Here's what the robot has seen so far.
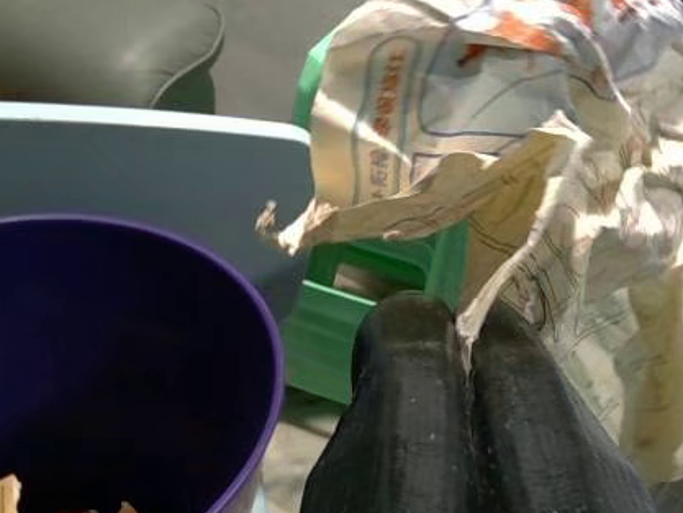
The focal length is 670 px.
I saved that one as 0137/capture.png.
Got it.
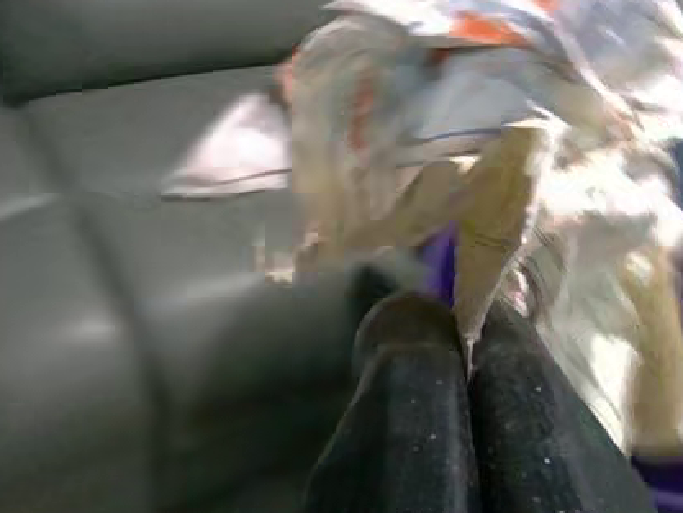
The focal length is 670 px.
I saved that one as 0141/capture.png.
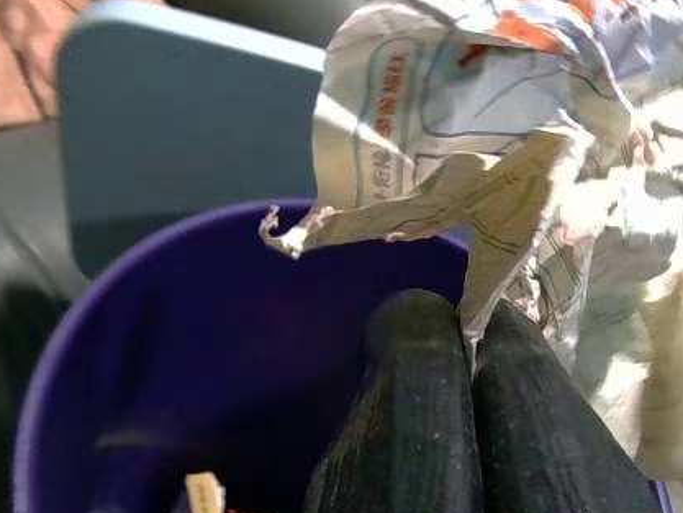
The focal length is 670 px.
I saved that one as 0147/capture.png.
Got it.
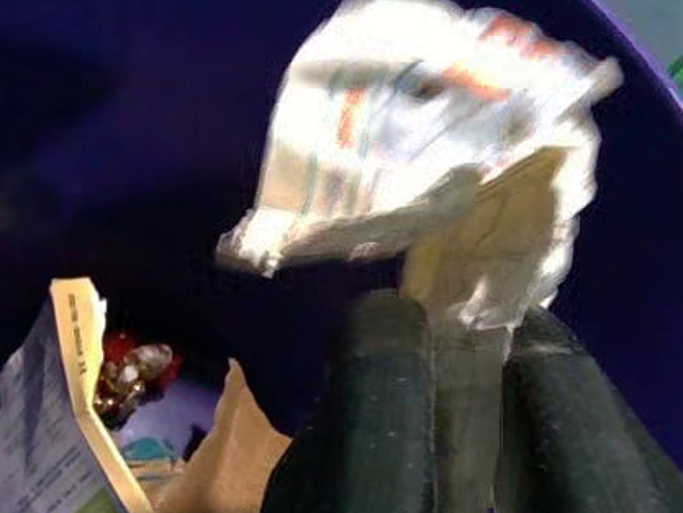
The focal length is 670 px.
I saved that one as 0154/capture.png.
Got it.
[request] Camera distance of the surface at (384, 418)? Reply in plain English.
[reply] Somewhere near 6.4 cm.
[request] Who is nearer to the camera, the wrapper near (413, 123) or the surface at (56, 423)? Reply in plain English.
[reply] The wrapper near (413, 123) sits closer.
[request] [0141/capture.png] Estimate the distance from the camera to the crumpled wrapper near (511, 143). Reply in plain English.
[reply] About 10.5 cm.
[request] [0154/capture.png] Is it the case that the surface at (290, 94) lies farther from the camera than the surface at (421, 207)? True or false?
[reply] True
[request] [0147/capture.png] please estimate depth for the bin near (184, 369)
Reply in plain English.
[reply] 40.3 cm.
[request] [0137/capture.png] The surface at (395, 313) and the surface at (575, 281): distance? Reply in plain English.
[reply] Looks like 4.2 cm.
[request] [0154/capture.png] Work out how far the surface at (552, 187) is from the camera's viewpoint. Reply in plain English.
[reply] About 9.2 cm from the camera.
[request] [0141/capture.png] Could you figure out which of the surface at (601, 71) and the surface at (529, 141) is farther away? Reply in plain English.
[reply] Farther: the surface at (601, 71)
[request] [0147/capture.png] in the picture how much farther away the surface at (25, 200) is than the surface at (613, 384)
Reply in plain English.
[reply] It's 37.6 cm deeper.
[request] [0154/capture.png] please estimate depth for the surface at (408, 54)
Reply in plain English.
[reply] 11.8 cm.
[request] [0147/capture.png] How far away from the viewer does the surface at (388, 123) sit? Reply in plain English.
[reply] Roughly 12.1 cm.
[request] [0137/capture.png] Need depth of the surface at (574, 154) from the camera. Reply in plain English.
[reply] The surface at (574, 154) sits about 10.2 cm away.
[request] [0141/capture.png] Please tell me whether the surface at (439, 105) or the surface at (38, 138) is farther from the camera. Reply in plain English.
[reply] The surface at (38, 138) is further away.
